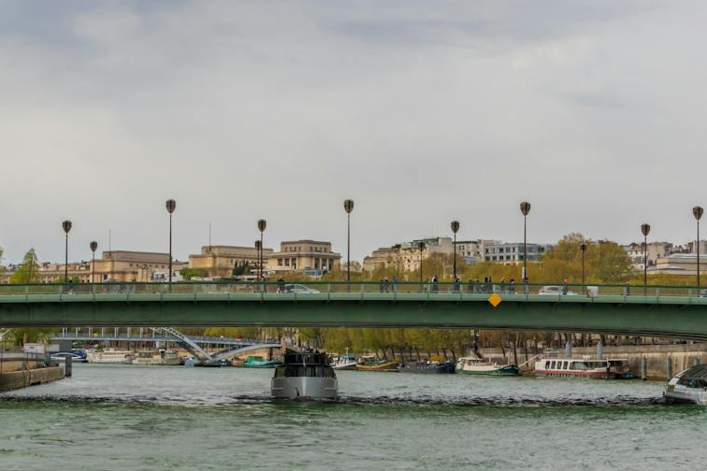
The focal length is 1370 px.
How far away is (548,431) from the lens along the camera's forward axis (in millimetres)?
59984

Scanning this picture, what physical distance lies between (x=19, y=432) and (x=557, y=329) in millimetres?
34736

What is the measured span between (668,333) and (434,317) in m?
13.1

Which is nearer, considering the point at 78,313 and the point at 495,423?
the point at 495,423

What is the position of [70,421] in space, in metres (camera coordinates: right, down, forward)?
(-12.80, 8.38, 62.49)

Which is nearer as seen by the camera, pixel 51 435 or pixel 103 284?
pixel 51 435

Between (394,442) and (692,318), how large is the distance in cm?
2986

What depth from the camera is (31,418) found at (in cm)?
6404

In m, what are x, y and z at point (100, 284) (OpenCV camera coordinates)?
(-14.09, 2.73, 76.56)

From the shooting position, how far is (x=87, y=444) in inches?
1948

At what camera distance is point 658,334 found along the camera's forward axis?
79.3m

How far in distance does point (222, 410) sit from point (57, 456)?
29.0 m

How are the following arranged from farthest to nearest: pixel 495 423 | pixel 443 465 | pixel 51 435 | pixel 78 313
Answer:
pixel 78 313
pixel 495 423
pixel 51 435
pixel 443 465

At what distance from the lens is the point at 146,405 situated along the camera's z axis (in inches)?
3110

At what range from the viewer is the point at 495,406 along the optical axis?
79.3 meters

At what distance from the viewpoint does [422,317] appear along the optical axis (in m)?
76.6

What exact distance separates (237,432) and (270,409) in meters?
19.1

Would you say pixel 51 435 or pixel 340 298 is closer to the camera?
pixel 51 435

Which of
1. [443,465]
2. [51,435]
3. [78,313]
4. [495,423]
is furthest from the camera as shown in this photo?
[78,313]

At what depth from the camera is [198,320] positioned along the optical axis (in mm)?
77241

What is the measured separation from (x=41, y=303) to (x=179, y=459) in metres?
35.0

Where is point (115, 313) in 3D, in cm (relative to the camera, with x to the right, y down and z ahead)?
(-1333, 436, 7707)

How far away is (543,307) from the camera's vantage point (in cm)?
7644
